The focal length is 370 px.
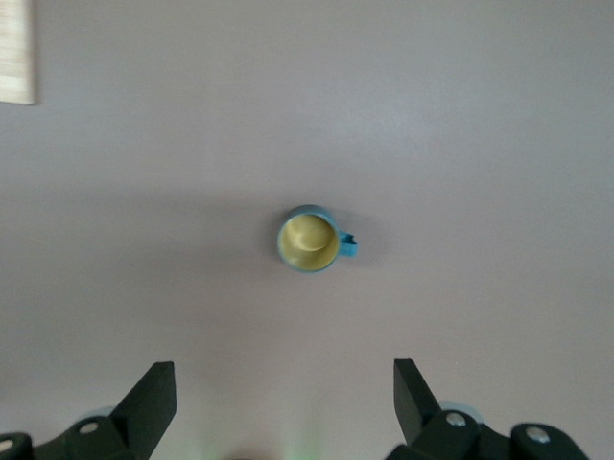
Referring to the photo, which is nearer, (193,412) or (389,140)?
(389,140)

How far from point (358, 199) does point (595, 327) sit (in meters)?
0.438

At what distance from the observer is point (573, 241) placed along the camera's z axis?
565 mm

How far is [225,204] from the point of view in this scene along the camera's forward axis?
1.870ft

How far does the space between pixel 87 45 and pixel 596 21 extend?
707mm

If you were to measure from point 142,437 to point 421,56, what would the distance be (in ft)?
1.798

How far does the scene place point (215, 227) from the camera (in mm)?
578

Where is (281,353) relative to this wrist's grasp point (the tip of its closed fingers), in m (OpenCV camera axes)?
(-0.036, 0.144, 0.457)

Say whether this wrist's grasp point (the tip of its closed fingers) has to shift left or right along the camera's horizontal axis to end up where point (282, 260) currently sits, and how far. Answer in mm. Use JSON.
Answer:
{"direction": "left", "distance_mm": 32}

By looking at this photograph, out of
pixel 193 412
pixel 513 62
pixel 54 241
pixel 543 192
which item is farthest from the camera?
pixel 193 412

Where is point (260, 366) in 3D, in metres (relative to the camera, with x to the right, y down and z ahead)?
(-0.083, 0.229, 0.627)

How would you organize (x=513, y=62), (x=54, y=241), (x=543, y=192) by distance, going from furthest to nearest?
(x=54, y=241) > (x=543, y=192) > (x=513, y=62)

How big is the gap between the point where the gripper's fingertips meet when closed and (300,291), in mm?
435

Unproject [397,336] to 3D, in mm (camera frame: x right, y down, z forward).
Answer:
(144, 173, 607)

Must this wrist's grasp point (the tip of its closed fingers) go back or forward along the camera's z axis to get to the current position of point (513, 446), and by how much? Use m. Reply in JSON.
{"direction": "back", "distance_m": 0.067}

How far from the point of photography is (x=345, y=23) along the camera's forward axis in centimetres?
51.1

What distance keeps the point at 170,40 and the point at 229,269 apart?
0.347 metres

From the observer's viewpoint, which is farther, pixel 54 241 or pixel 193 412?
pixel 193 412

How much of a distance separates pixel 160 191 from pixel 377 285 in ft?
1.207

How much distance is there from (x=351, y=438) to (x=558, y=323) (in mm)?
398

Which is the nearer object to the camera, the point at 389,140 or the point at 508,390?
the point at 389,140

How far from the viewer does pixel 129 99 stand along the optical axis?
54.1 cm

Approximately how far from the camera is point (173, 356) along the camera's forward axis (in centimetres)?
62.8

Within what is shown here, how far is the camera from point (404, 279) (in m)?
0.586

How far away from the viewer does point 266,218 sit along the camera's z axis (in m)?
0.573

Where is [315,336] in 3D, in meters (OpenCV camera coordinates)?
(0.009, 0.174, 0.612)

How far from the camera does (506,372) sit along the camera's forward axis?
0.615 m
